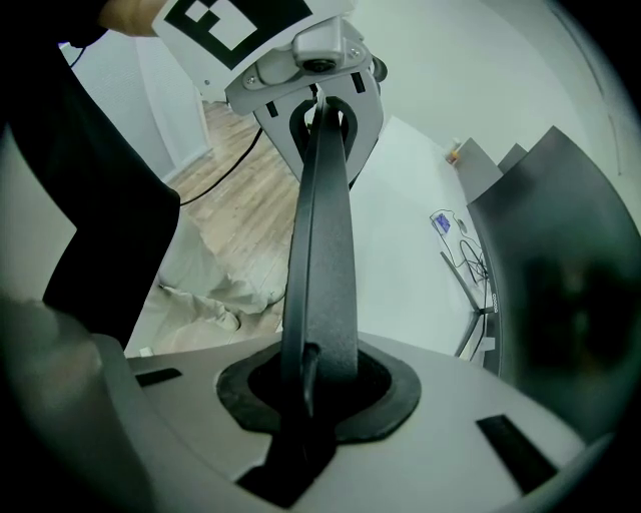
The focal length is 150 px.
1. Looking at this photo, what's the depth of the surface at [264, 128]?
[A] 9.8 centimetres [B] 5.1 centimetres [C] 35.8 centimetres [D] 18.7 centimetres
[A]
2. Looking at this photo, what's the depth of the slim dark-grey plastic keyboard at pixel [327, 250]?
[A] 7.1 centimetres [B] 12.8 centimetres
[A]
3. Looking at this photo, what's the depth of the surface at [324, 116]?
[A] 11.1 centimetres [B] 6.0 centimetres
[A]
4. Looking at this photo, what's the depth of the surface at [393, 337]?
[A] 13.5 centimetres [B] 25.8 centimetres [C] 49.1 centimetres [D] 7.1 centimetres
[B]
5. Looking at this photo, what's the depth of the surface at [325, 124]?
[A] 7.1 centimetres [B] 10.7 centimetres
[B]
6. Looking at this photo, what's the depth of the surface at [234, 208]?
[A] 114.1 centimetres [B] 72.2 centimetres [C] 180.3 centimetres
[A]
